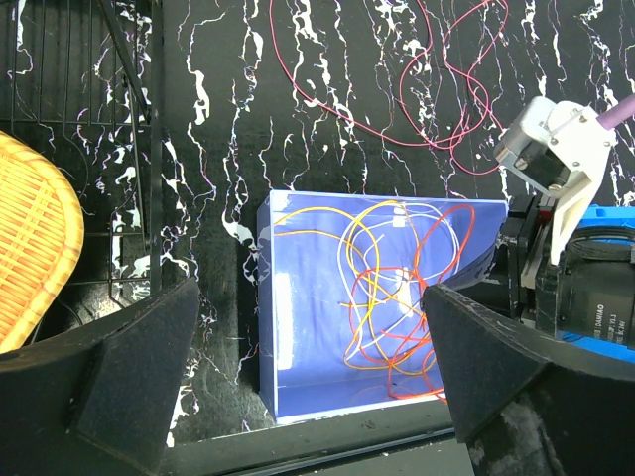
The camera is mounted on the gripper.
Determine if the end effector, advanced 0.1 m along its pointing direction, would still be short of the periwinkle plastic bin at (308, 382).
Answer: no
The periwinkle plastic bin at (308, 382) sideways from the fingers: how far? I need it in m.
Answer: 0.008 m to the left
Left or right: where is the woven orange basket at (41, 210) relative to the jaws?
Answer: left
If the hand keeps moving straight where it points, how far until the fingertips are level with the woven orange basket? I need it in m.
Answer: ~0.093 m
